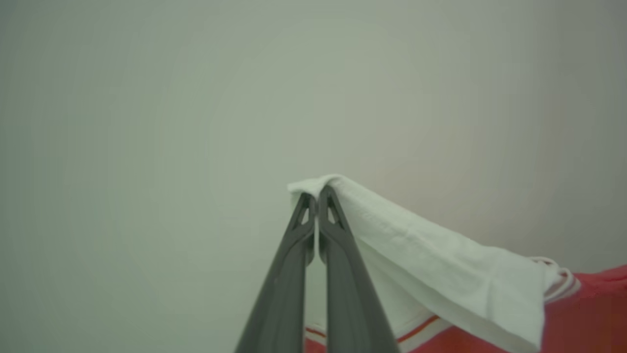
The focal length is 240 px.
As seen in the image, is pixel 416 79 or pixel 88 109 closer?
pixel 88 109

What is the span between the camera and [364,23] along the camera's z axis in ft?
0.992

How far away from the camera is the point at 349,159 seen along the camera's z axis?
32.5 centimetres

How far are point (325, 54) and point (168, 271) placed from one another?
0.348m

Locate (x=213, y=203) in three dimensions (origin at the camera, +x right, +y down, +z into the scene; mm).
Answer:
(-126, 44, 310)

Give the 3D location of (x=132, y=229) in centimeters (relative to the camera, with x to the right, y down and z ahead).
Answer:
(-22.6, 7.5, 29.8)

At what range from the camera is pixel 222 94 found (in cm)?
29.2

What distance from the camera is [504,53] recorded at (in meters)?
0.334

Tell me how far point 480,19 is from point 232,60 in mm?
343

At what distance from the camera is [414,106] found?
1.082 ft

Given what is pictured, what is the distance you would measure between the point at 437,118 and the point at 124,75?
396mm

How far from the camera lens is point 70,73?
244 mm

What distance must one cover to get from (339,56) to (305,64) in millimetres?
45

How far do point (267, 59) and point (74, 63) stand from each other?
207mm

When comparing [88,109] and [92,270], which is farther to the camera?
[92,270]

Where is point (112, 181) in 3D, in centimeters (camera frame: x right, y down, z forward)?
(-24.3, 1.4, 28.8)

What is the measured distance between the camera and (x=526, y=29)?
1.084ft

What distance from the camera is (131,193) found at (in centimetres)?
29.3

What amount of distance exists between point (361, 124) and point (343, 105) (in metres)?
0.036

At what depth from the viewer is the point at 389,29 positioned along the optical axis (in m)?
0.309

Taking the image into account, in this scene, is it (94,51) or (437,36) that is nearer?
(94,51)
